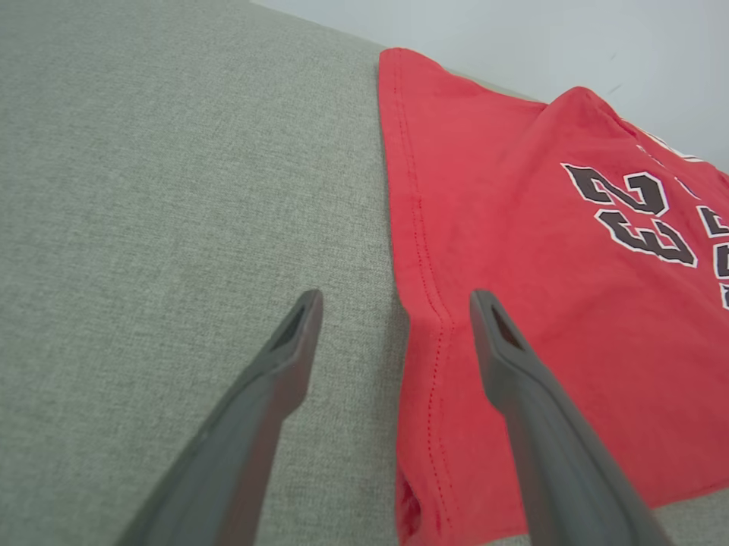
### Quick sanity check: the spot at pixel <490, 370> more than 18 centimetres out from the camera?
no

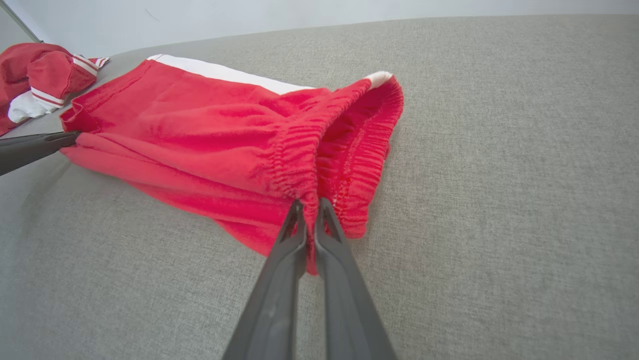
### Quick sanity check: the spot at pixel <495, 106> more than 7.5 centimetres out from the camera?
yes

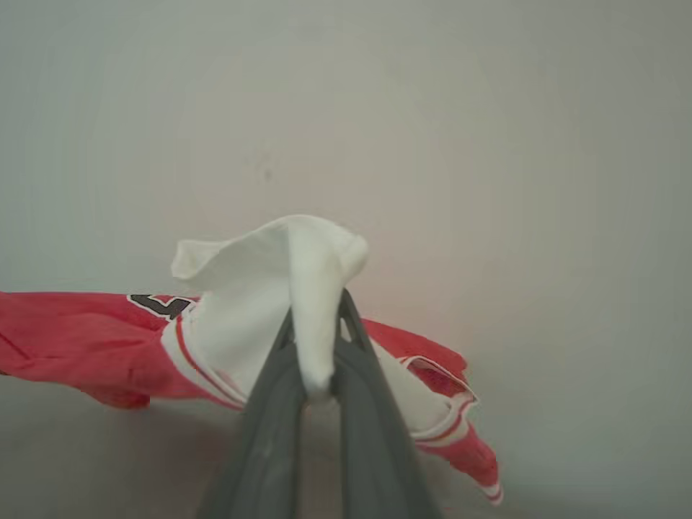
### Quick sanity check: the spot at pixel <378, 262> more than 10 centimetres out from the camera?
yes

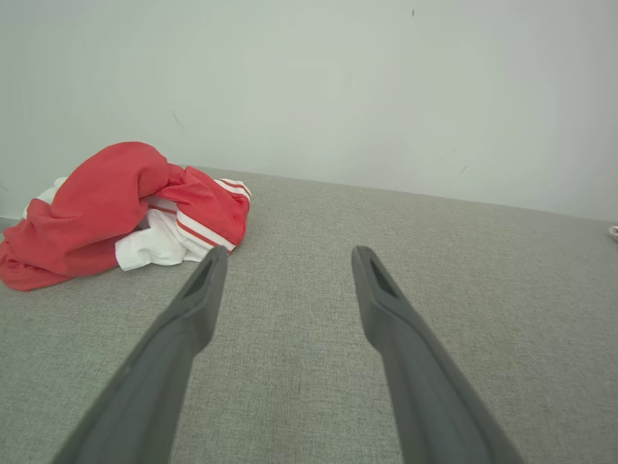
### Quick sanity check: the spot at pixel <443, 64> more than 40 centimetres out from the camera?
yes

